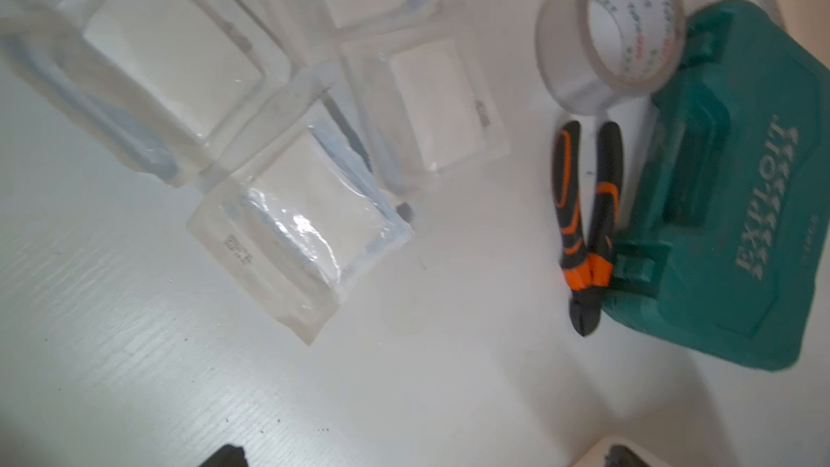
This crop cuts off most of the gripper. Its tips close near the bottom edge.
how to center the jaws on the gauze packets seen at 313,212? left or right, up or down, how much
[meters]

0.073 m left and 0.008 m up

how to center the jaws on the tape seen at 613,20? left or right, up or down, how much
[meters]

0.152 m right and 0.118 m up

